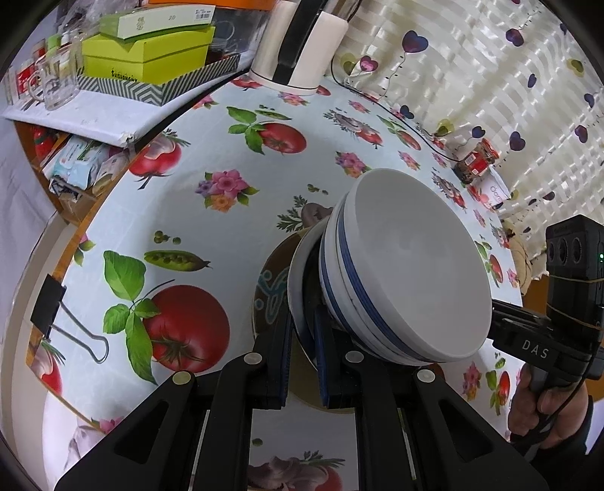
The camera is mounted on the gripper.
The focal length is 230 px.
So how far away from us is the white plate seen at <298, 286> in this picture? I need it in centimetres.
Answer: roughly 12.2 centimetres
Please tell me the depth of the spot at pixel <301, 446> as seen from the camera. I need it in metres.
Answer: roughly 0.134 metres
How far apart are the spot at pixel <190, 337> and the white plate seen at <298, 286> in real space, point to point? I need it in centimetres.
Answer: roughly 9.4 centimetres
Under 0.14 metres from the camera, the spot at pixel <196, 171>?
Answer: nope
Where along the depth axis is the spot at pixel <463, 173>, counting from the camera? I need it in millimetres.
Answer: roughly 469 millimetres
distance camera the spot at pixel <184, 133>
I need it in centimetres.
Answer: roughly 22.6 centimetres
